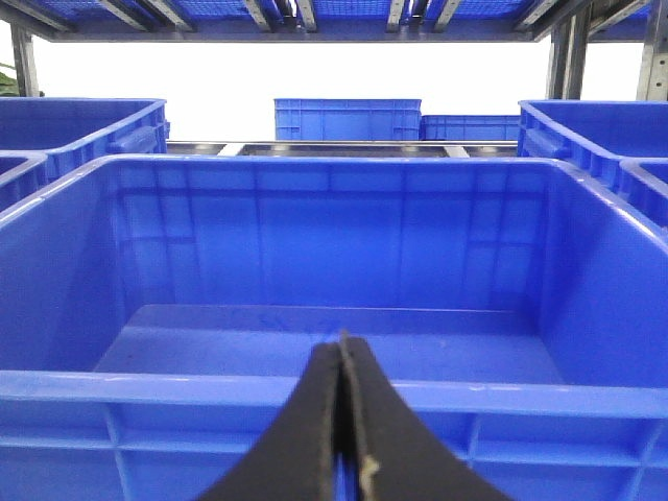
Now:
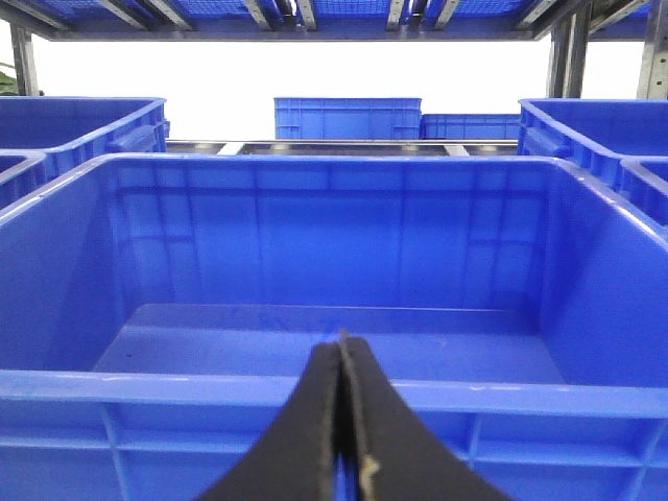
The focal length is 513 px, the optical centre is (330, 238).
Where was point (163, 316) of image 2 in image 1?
[163, 317]
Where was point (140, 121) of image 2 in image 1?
[141, 122]
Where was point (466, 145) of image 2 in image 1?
[465, 146]
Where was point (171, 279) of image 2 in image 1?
[172, 280]
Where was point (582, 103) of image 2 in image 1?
[582, 105]
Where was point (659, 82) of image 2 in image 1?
[658, 84]
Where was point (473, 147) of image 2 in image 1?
[473, 148]
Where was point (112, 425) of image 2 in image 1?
[114, 425]
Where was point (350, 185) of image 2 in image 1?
[350, 186]
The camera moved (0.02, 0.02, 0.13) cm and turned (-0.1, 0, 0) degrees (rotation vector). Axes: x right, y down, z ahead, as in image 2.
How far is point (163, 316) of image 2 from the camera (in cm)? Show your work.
Match in image 1: (163, 317)
Lens distortion: small
Corrected for the turn = (163, 317) rotated by (0.1, 0, 0) degrees = (163, 316)
Shift in x = 163 - 163 = 0 px, too small to triangulate
Estimated depth ≈ 51.6 cm
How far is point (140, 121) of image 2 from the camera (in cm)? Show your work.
Match in image 1: (141, 122)
Lens distortion: small
Corrected for the turn = (141, 122) rotated by (0.1, 0, 0) degrees = (141, 121)
Shift in x = 141 - 140 = 1 px, too small to triangulate
Estimated depth ≈ 68.6 cm
